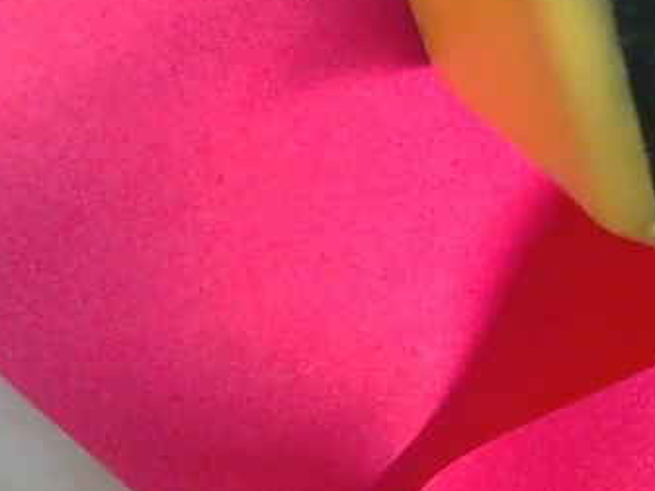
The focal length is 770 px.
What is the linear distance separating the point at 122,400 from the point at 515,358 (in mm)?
45

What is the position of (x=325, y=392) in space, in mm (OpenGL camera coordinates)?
(0, -17, -87)

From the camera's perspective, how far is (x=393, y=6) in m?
0.085

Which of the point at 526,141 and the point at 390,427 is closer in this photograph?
the point at 526,141

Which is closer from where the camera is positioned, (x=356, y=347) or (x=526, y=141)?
(x=526, y=141)

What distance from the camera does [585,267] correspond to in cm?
9.2

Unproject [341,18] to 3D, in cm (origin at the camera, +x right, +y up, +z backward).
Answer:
(0.2, 2.4, -8.3)

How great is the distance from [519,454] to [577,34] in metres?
0.058

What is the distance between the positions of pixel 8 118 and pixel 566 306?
64 millimetres

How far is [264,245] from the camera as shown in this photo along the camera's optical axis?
84 mm

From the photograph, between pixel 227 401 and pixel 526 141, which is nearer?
pixel 526 141

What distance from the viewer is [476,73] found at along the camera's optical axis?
0.233 feet

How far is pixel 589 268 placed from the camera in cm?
9.3

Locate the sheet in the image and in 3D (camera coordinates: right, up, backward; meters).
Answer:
(145, 124), at (-0.018, 0.012, -0.080)

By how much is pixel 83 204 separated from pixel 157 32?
0.060 feet

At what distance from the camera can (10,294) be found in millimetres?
78

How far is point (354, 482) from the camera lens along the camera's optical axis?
8.9cm

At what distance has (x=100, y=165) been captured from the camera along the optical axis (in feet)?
0.259
